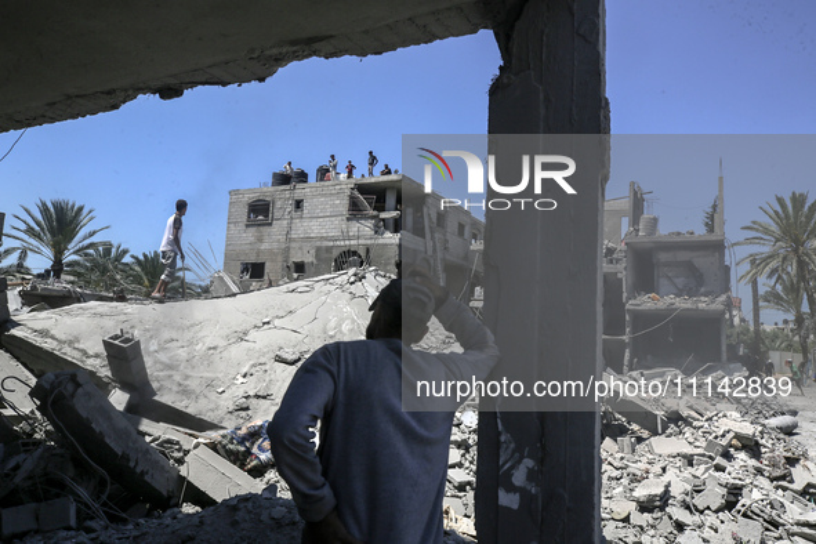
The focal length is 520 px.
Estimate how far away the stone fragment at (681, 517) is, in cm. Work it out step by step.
Opposite edges: (666, 507), (699, 526)
Actual size ≈ 36.2 cm
Size in pixels = √((699 - 666)² + (526 - 507)²) = 38 px
Depth = focal length · actual size / size in pixels = 520 · 36.2 / 38 = 495.4 cm
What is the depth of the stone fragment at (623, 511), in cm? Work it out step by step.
Opposite edges: (609, 506), (636, 506)
Actual size ≈ 27.6 cm
Size in pixels = 636 - 609 = 27 px
Depth = focal length · actual size / size in pixels = 520 · 27.6 / 27 = 531.6 cm
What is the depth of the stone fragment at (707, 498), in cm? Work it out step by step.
Opposite edges: (692, 500), (725, 500)
Actual size ≈ 33.4 cm
Size in pixels = 725 - 692 = 33 px
Depth = focal length · actual size / size in pixels = 520 · 33.4 / 33 = 526.3 cm
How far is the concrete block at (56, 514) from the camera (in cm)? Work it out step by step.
Opposite edges: (37, 513), (76, 513)
Actual size ≈ 25.9 cm
Size in pixels = 76 - 37 = 39 px
Depth = focal length · actual size / size in pixels = 520 · 25.9 / 39 = 345.3 cm
